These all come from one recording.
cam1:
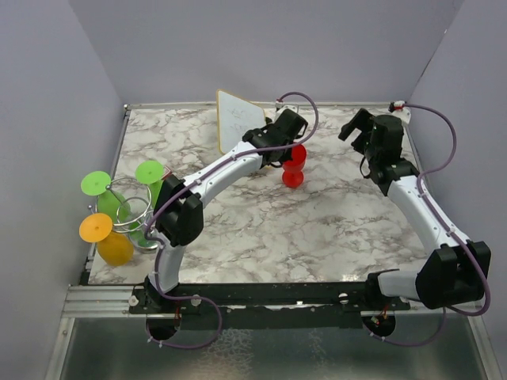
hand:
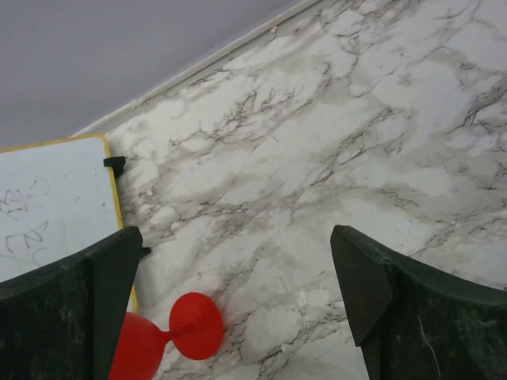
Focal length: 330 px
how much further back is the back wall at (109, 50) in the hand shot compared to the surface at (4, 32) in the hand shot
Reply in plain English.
6.3 centimetres more distance.
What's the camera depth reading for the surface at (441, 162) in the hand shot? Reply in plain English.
Depth: 33.5 centimetres.
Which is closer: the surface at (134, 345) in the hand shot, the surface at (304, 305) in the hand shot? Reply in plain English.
Going with the surface at (134, 345) in the hand shot.
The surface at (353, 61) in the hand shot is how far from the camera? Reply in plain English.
Maybe 40.7 centimetres.
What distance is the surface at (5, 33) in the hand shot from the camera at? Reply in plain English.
Approximately 39.9 centimetres.
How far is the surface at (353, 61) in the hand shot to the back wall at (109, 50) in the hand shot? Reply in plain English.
They're about 33.8 centimetres apart.
